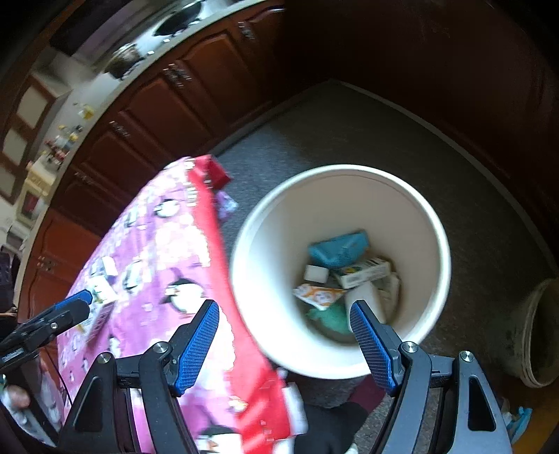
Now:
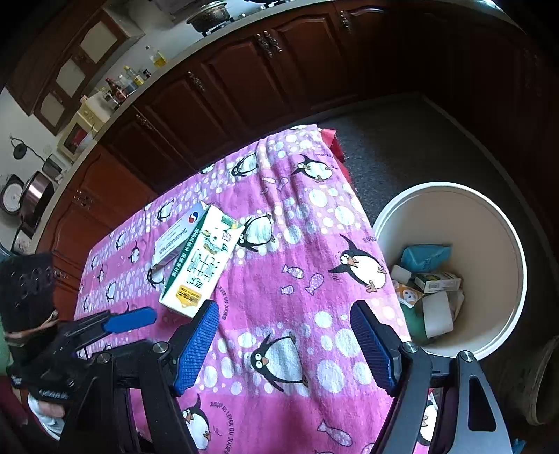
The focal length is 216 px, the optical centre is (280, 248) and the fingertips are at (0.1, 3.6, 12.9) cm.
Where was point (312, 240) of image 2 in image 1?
[156, 276]
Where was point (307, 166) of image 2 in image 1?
[161, 206]
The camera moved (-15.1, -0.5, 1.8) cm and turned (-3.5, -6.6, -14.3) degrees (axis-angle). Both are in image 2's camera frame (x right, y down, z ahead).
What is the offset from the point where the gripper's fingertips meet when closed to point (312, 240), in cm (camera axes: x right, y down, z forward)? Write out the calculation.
In image 1: (156, 276)
Lens distortion: too large to triangulate
Depth ≈ 21.3 cm
Right of the camera = (x - centre x) × depth / focal length = (312 - 280) × 21.3 / 216 = 3.2 cm
Down from the camera = (y - centre y) × depth / focal length = (240 - 248) × 21.3 / 216 = -0.8 cm
From the fingertips = (right, down, depth) - fingertips = (3.2, -0.8, 21.3) - (0.1, 3.6, 12.9) = (3.1, -4.4, 8.4) cm
Between the fingers? no
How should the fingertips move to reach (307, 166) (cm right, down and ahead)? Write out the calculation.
In image 1: (161, 206)
Lens distortion: too large to triangulate
Depth ≈ 26.7 cm
Right of the camera ≈ 3.5 cm
Down from the camera ≈ -10.7 cm
From the fingertips = (right, down, depth) - fingertips = (3.5, -10.7, 26.7) - (0.1, 3.6, 12.9) = (3.4, -14.3, 13.8) cm
Between the fingers? no
